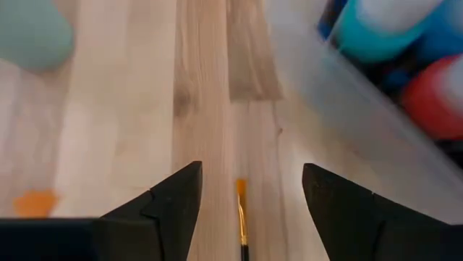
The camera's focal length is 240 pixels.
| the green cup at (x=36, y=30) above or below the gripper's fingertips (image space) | above |
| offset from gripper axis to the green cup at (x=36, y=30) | 6 in left, 3 in up |
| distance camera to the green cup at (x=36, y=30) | 7 in |
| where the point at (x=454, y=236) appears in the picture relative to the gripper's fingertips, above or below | below |
